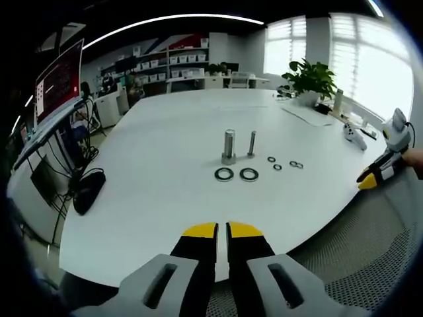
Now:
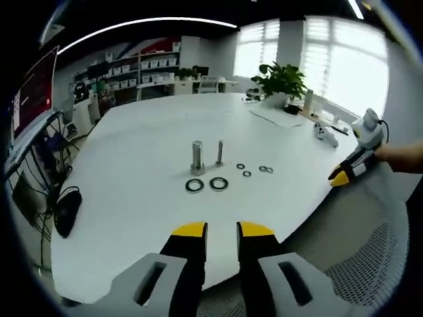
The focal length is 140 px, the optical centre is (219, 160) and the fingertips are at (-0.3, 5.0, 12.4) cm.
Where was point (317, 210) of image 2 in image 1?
[344, 211]
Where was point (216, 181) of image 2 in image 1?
[246, 171]
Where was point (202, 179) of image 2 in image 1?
[233, 169]
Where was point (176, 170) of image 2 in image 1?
[205, 159]
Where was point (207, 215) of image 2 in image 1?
[234, 206]
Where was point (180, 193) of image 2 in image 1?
[208, 181]
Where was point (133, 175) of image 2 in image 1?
[161, 161]
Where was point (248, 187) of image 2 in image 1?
[278, 181]
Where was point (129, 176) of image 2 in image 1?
[156, 161]
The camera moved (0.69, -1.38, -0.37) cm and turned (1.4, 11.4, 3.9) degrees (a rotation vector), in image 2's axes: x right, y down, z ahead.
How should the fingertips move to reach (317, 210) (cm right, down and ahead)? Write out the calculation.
Match in image 1: (344, 211)
Lens distortion: too large to triangulate
Depth by eye ≈ 21.6 cm
Right of the camera ≈ 19.6 cm
Down from the camera ≈ 9.9 cm
Offset = (right, down, depth) − fingertips = (19.6, 9.9, 21.6) − (-0.3, 5.0, 12.4) = (19.9, 4.9, 9.2) cm
Between the fingers? no
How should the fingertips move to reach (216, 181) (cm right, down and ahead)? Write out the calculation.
Match in image 1: (246, 171)
Lens distortion: small
Corrected for the turn = (246, 171) rotated by (-1.4, -11.4, -3.9) degrees = (219, 173)
Disparity in y = 173 − 181 = -8 px, too small to triangulate
Depth by eye ≈ 27.8 cm
Right of the camera = (x − centre x) × depth ÷ focal length = (216 − 219) × 27.8 ÷ 140 = -0.6 cm
Down from the camera = (y − centre y) × depth ÷ focal length = (181 − 160) × 27.8 ÷ 140 = 4.2 cm
Offset = (right, down, depth) − fingertips = (-0.6, 4.2, 27.8) − (-0.3, 5.0, 12.4) = (-0.3, -0.8, 15.4) cm
Between the fingers? no
